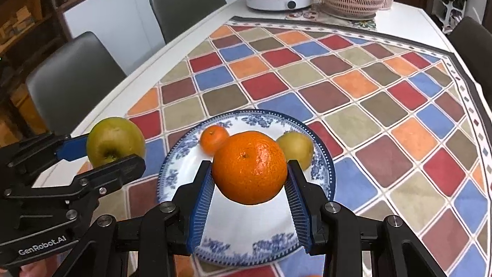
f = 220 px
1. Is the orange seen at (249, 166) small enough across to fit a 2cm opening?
No
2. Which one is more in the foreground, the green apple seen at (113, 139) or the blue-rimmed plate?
The green apple
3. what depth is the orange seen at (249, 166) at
9.8cm
